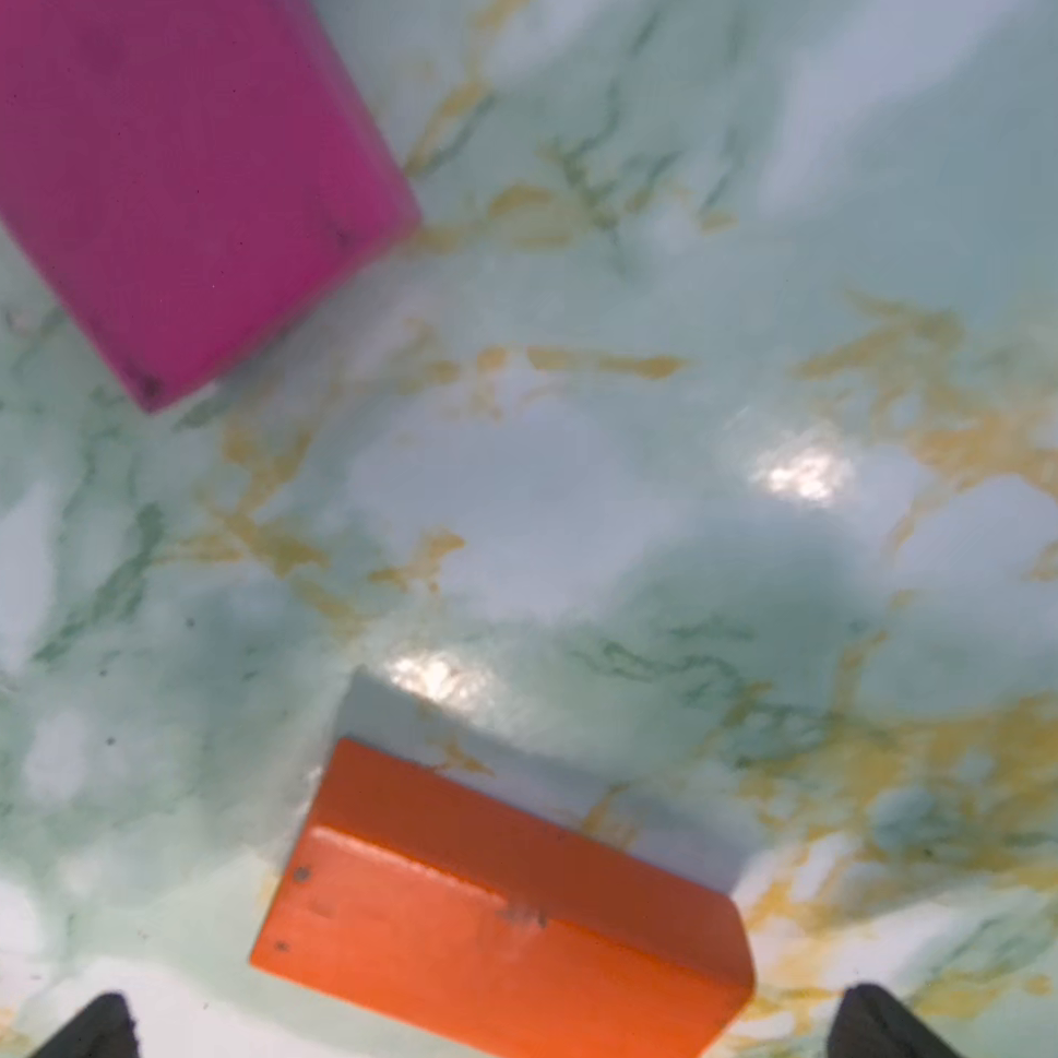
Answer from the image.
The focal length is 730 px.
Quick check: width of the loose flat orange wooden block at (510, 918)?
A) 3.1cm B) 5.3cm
A)

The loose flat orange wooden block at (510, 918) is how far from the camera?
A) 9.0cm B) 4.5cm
A)

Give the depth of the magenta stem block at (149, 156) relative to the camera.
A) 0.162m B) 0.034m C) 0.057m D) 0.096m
C)

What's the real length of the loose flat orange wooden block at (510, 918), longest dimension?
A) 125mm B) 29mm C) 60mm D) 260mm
C)

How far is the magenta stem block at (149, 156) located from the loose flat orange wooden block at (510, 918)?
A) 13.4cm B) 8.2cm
B)

